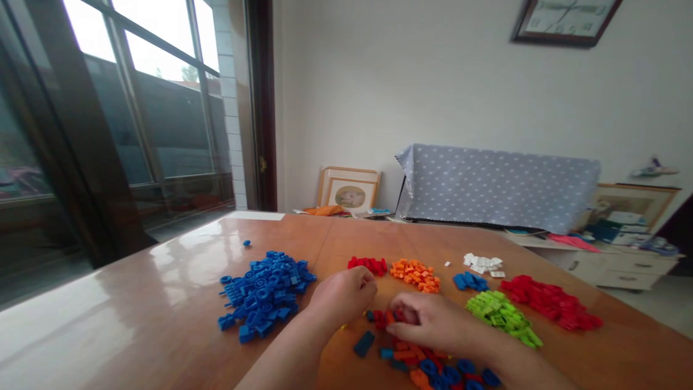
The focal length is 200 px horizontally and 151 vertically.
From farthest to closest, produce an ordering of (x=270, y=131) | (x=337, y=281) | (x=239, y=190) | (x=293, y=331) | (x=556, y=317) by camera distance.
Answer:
(x=239, y=190) → (x=270, y=131) → (x=556, y=317) → (x=337, y=281) → (x=293, y=331)

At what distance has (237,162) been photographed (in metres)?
1.476

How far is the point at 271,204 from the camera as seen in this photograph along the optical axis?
1609mm

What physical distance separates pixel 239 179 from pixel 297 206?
54.0 centimetres

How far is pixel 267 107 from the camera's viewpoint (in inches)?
51.10

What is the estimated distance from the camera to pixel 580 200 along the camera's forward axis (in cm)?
140.6

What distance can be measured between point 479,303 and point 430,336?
215 mm

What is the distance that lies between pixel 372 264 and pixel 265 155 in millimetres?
1221

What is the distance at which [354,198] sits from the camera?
5.424 ft

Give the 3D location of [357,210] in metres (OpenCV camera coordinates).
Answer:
(0.096, 0.174, 1.619)

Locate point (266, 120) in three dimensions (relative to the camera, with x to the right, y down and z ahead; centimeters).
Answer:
(-48.7, -60.4, 130.9)

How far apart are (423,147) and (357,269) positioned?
126.8cm

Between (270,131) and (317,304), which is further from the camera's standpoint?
(270,131)

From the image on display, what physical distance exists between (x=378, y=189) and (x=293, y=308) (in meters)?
1.407

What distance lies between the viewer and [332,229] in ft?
2.463

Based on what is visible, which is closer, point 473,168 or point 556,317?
point 556,317

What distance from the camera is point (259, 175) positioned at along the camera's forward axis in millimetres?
1440

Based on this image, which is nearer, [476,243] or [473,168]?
[476,243]

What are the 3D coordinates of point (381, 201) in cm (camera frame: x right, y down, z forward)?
(29.1, 7.2, 162.4)

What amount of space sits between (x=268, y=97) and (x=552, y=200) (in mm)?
2221

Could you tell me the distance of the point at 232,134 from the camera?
1.397m

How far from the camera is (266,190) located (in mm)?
1535

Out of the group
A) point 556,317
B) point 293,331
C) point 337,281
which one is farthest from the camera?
point 556,317
